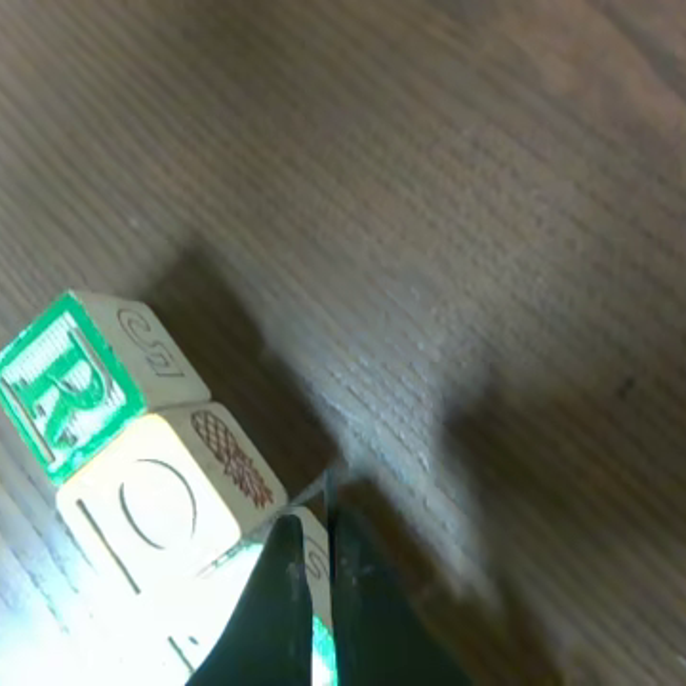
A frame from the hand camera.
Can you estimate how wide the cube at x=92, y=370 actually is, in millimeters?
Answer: 38 millimeters
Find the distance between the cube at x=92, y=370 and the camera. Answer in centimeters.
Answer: 12.1 centimeters
